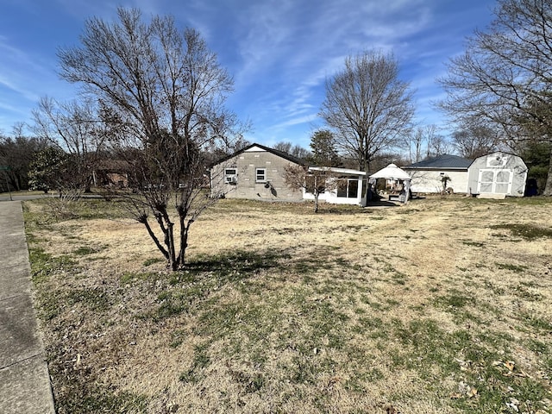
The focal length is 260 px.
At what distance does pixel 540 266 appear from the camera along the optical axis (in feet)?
16.6

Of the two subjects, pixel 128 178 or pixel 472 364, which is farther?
pixel 128 178

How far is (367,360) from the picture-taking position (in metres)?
2.54

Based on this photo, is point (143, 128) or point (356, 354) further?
point (143, 128)

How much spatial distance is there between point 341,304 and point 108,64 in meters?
10.5

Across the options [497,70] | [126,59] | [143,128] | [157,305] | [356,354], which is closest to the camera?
[356,354]

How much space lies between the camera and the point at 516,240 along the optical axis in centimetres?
704

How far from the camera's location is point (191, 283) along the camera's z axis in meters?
4.30

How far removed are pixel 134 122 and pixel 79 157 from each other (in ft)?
45.6

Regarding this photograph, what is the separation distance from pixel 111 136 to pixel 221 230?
5.17 metres

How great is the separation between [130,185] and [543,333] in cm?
568

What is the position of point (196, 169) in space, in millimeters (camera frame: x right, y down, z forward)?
(-1349, -634, 4312)

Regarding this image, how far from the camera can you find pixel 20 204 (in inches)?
564

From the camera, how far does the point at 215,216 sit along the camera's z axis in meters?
11.7

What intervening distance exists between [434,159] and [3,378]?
95.9ft

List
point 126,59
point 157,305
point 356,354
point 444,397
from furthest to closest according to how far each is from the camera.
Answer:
point 126,59 > point 157,305 > point 356,354 > point 444,397

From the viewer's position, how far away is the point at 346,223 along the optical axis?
410 inches

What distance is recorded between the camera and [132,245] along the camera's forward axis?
6.68 m

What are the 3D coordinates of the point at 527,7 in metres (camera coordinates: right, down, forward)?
(10.34, -8.21, 10.49)

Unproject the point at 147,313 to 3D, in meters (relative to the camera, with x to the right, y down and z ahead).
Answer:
(-1.69, 1.40, 3.37)

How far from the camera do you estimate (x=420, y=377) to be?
2322 mm

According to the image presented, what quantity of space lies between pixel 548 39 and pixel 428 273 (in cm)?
1380
